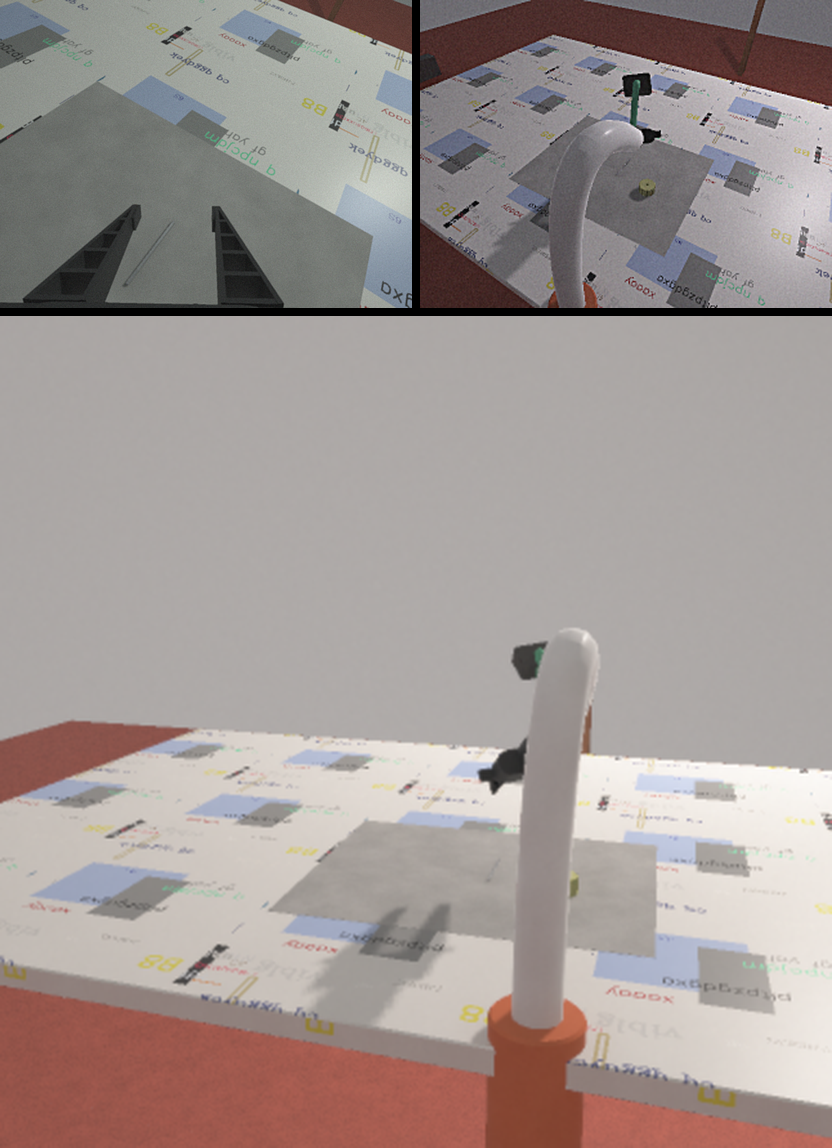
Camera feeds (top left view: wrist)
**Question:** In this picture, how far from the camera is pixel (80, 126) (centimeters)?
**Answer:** 36.2 centimeters.

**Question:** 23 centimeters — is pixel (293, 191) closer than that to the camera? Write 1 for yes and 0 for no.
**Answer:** 0

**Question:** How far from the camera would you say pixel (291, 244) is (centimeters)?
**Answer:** 30.0 centimeters.

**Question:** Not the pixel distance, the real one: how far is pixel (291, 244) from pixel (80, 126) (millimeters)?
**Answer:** 321 millimeters.

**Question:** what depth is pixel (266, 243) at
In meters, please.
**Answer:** 0.297 meters.

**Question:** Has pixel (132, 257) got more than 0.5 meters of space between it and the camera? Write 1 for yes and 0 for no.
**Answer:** 0

